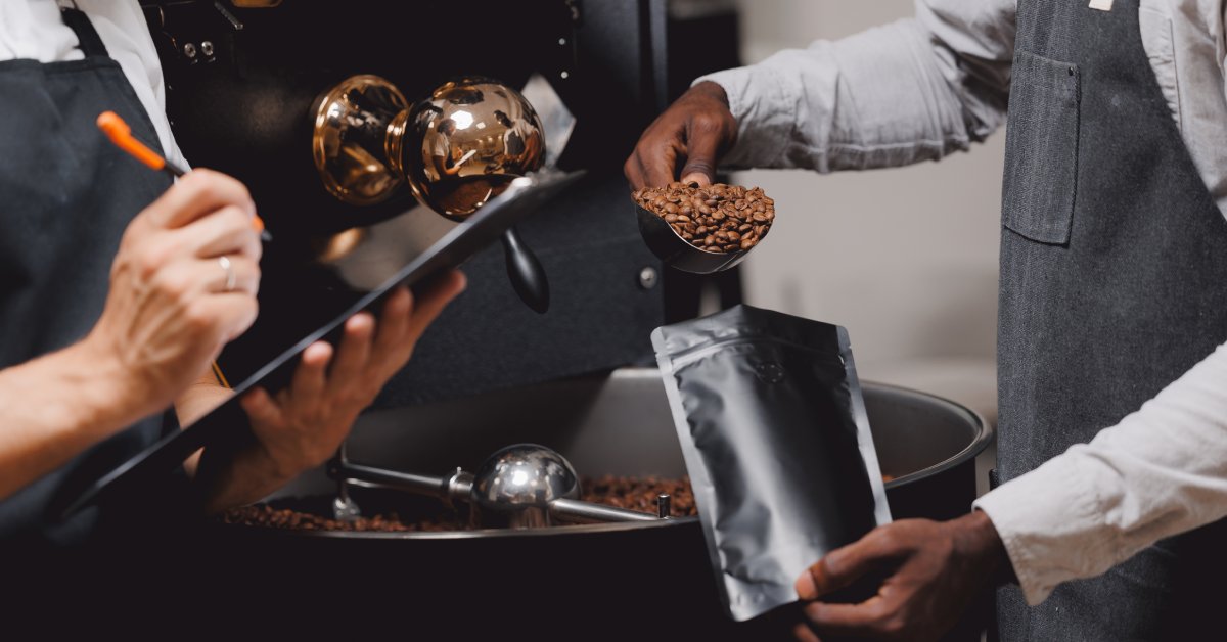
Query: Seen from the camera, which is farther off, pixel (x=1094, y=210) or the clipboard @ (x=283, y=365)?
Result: Looks like pixel (x=1094, y=210).
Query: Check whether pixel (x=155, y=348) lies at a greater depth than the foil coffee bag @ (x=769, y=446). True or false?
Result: False.
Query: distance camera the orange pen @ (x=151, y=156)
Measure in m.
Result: Around 1.147 metres.
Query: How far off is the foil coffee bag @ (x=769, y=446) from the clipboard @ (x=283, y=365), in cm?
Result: About 34.4 centimetres apart.
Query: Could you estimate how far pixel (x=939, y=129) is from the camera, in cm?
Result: Roughly 185.1 centimetres from the viewpoint.
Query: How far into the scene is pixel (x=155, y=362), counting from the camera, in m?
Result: It's 1.119 metres away.
